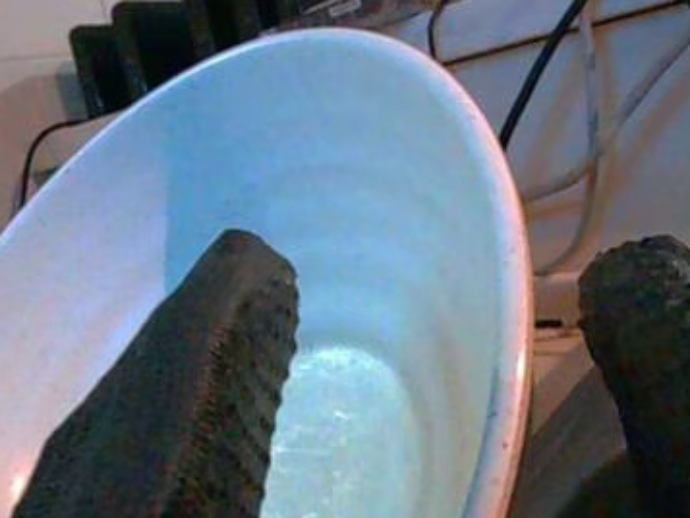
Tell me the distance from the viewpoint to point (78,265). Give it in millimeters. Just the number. 213
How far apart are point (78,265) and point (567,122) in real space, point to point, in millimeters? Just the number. 365
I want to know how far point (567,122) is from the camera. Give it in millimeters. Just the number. 493
